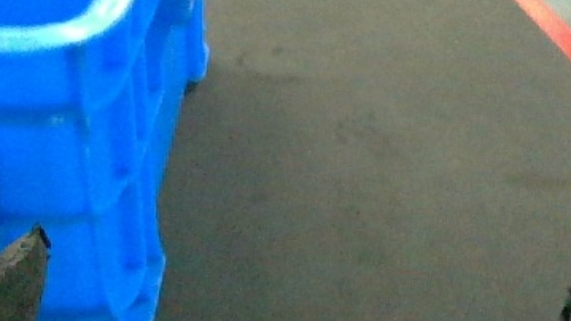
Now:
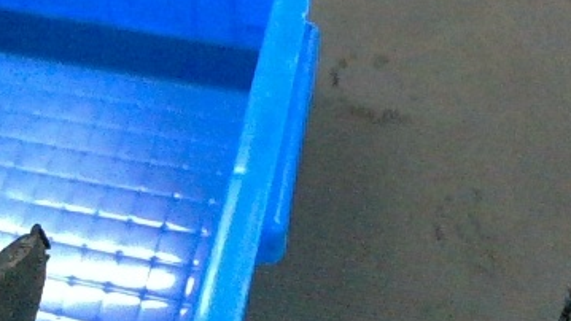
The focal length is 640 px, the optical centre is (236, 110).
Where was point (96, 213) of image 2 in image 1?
hidden
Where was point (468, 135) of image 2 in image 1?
[357, 85]
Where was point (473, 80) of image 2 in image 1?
[356, 57]
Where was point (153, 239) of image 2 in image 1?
hidden
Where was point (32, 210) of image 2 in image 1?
out of view
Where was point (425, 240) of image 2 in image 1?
[331, 143]
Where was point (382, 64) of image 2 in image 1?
[280, 53]
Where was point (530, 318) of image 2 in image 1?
[429, 179]
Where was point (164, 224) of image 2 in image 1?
hidden
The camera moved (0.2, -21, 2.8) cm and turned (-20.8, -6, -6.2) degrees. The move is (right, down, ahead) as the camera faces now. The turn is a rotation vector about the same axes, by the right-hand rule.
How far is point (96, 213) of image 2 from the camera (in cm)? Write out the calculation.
In image 1: hidden, so can't triangulate
Depth ≈ 39.0 cm
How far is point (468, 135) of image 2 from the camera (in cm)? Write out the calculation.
In image 1: (357, 85)
Lens distortion: small
With the camera's turn undone = (357, 85) rotated by (20.8, 6, 6.2) degrees = (458, -147)
Parallax in y = -147 - 135 = -282 px
Pixels from centre = -147 - 110 = -257 px
Depth = (focal length × move down - pixels from centre × move ahead) / parallax = (640 × (-21) - (-257) × 2.8) / (-282) = (-13440 - (-719.6)) / (-282) = -12720.4 / (-282) = 45.1 cm
